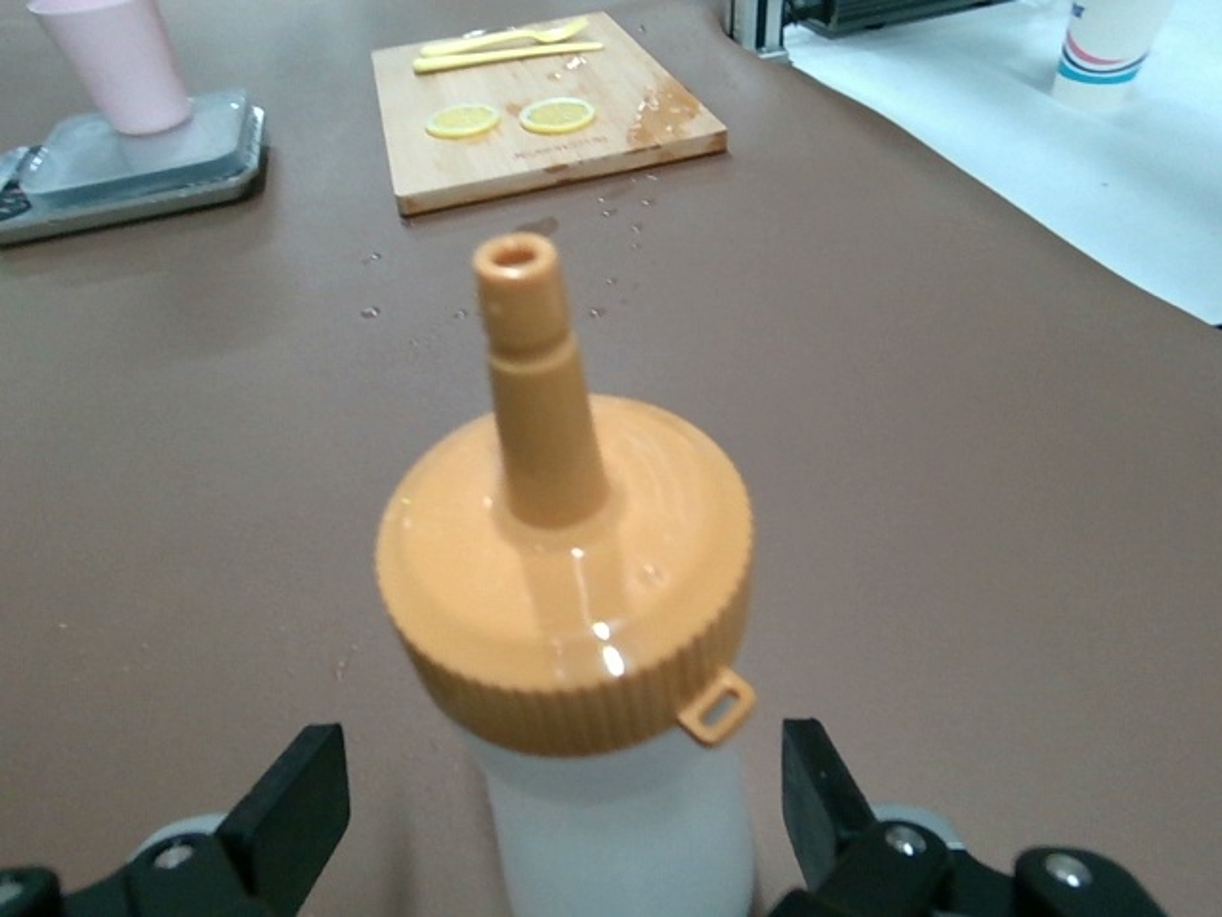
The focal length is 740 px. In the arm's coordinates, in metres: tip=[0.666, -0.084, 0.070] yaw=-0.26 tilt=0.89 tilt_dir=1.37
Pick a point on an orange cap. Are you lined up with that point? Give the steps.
Orange cap: at (566, 574)
Where the gripper would land if lowered vertically: (566, 730)
Error right in the image ≈ 0.011 m
Error up in the image ≈ -0.018 m, after correcting for the viewing angle (in raw pixels, the point is above the landing spot)
Image right, in the arm's axes = (cos(yaw), sin(yaw)) = (cos(-0.26), sin(-0.26)) = (0.966, -0.257)
Image up, in the arm's axes = (-sin(yaw), cos(yaw)) = (0.257, 0.966)
Move = error right · image right + error up · image up = 0.011 · (0.966, -0.257) + (-0.018) · (0.257, 0.966) = (0.006, -0.020) m
Target = tip + move = (0.666, -0.084) + (0.006, -0.020) = (0.672, -0.104) m
Length of the move = √(0.006² + (-0.020)²) = 0.021 m
Lined up (within 0.02 m)? 0.021 ≥ 0.02, so no
